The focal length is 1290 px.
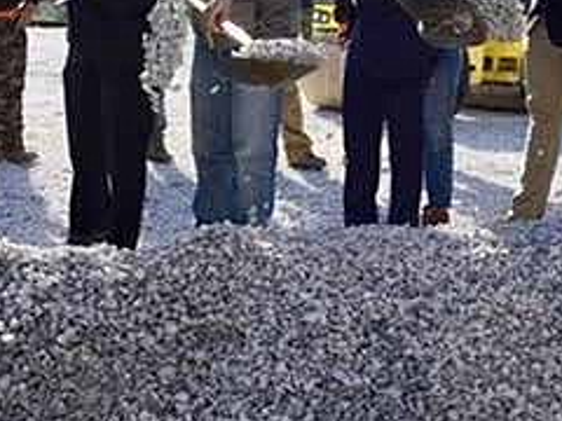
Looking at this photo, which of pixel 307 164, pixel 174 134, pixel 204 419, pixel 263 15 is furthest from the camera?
pixel 174 134

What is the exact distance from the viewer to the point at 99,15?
411 cm

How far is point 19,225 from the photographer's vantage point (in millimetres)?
5308

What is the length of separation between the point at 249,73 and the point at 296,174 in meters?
2.90

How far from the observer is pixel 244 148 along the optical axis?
164 inches

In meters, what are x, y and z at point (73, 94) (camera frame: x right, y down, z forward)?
(-0.67, -0.38, 4.22)

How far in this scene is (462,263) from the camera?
3.37m

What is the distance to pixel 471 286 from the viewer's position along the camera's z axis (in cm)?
324

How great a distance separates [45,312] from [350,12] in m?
2.04

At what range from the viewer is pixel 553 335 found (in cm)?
311

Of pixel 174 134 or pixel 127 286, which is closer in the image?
pixel 127 286

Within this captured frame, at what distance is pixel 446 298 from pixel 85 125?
1.57m

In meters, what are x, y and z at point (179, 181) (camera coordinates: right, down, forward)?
(-0.49, -0.14, 6.35)

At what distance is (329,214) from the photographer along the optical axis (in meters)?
5.60

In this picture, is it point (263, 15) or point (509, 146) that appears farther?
point (509, 146)

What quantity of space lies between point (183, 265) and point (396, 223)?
3.84ft

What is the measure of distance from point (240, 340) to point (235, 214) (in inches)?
53.6

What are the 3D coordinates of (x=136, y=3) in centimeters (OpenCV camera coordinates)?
(-45, -66, 409)

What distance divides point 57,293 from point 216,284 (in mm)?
369

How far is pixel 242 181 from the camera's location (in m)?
4.22

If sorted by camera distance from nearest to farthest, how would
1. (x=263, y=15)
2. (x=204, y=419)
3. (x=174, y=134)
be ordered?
(x=204, y=419) → (x=263, y=15) → (x=174, y=134)

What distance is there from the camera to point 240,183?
4238mm
